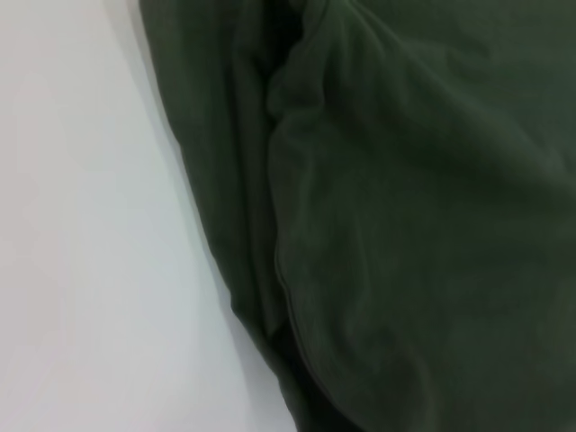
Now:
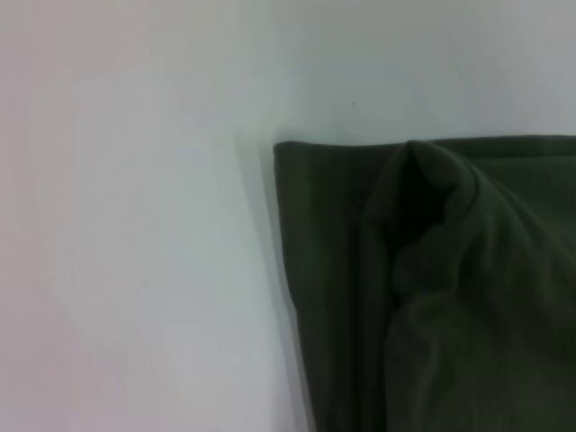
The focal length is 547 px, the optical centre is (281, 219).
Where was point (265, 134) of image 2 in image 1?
out of view
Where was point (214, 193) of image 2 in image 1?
[83, 38]
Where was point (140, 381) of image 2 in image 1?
[35, 218]
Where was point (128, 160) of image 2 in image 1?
out of view
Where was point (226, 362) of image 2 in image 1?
[119, 196]
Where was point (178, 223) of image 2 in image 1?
[50, 70]
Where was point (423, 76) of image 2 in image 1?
out of view
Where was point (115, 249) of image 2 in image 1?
out of view
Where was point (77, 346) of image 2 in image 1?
out of view
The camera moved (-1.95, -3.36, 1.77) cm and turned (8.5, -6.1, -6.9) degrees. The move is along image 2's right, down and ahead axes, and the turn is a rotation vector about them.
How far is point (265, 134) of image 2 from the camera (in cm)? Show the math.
In image 1: out of view, so can't triangulate
Depth by eye ≈ 21.9 cm
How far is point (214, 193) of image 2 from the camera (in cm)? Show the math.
In image 1: (83, 38)
Lens distortion: small
Corrected for the turn = (83, 38) rotated by (-8.5, 6.1, 6.9) degrees = (169, 111)
Shift in y = 111 − 193 = -82 px
Pixels from centre = 111 − 219 = -108 px
Depth = (focal length × move down − pixels from centre × move ahead) / shift = (547 × (-3.36) − (-108) × 1.77) / (-82) = (-1837.92 − (-191.16)) / (-82) = -1646.76 / (-82) = 20.1 cm
